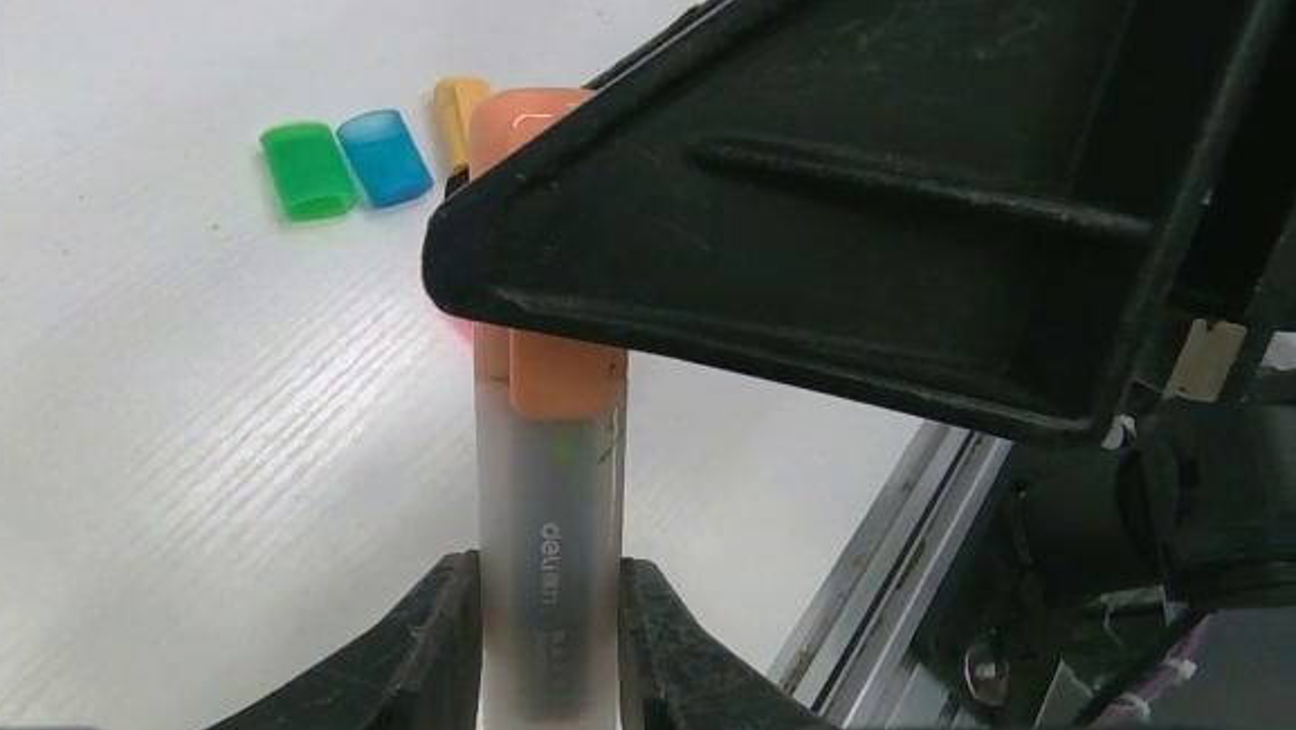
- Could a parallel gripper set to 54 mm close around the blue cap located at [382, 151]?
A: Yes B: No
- A
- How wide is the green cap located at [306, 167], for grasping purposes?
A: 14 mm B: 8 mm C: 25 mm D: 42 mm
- C
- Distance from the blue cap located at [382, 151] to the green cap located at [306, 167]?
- 30 mm
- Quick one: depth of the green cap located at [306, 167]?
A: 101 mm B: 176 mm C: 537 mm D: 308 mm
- D
